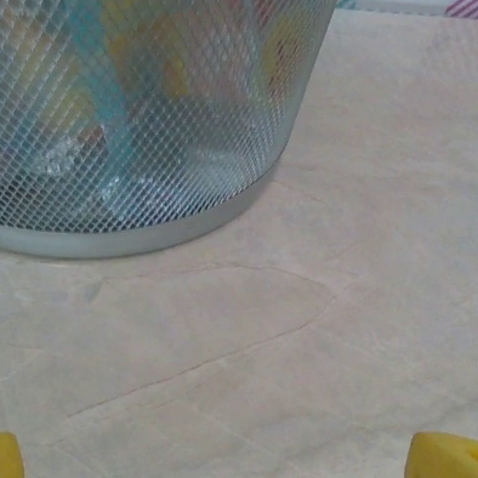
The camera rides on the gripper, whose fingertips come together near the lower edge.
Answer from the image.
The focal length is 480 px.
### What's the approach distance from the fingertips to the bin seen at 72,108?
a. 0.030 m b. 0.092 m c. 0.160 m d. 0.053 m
b. 0.092 m

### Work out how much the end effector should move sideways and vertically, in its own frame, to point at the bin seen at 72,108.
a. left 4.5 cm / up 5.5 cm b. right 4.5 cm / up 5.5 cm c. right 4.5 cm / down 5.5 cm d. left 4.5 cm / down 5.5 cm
a. left 4.5 cm / up 5.5 cm

